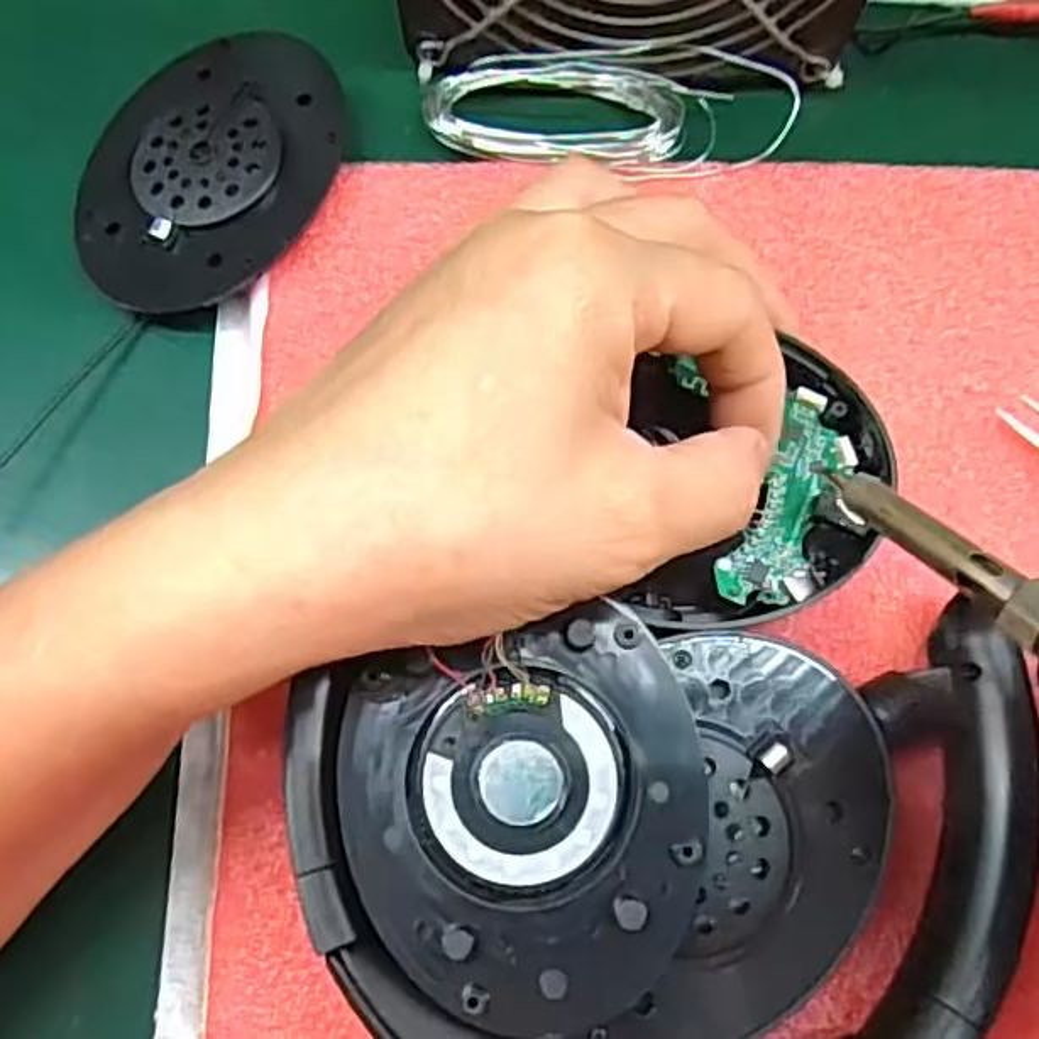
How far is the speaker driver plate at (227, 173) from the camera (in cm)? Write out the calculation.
Edges: (207, 41), (206, 307)
True span: about 7.1 cm
Span in the image = sqrt((207 - 206)^2 + (307 - 41)^2) = 266 px
Focal length: about 960 px
Depth = focal length * true span / span in the image = 960 * 7.1 / 266 = 25.6 cm
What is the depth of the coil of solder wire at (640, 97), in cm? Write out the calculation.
Edges: (422, 107), (802, 107)
True span: about 10.2 cm
Span in the image = 802 - 422 = 380 px
Depth = focal length * true span / span in the image = 960 * 10.2 / 380 = 25.8 cm
